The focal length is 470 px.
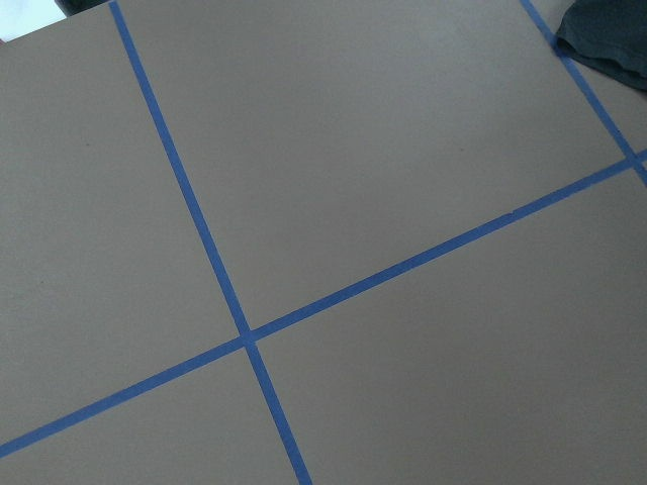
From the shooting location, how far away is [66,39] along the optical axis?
0.501 meters

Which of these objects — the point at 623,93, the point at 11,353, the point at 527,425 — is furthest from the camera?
the point at 623,93

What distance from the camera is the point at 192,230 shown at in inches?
17.51

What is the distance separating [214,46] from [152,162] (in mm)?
141

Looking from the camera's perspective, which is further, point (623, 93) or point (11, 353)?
point (623, 93)

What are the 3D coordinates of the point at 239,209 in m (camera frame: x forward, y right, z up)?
(0.448, -0.081, 0.034)

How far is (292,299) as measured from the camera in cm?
42.6

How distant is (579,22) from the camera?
1.585 ft

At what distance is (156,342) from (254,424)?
0.114 meters

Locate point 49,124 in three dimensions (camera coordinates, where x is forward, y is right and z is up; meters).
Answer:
(0.477, -0.280, 0.123)

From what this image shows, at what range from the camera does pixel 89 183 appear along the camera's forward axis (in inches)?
18.10

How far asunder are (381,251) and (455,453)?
0.182 m

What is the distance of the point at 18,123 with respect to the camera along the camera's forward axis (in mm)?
478

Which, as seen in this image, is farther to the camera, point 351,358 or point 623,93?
point 623,93

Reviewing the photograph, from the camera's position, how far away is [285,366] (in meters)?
0.411

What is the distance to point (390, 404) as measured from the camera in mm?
401

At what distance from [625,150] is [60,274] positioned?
55.0 cm

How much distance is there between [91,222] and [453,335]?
1.158ft

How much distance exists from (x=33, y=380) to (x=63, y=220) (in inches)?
5.83

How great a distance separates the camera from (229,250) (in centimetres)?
43.9

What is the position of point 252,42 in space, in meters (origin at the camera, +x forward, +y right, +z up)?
(0.493, -0.075, 0.212)

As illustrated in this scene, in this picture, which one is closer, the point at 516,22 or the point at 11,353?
the point at 11,353

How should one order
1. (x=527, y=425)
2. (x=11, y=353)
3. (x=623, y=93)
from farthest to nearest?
(x=623, y=93) → (x=11, y=353) → (x=527, y=425)
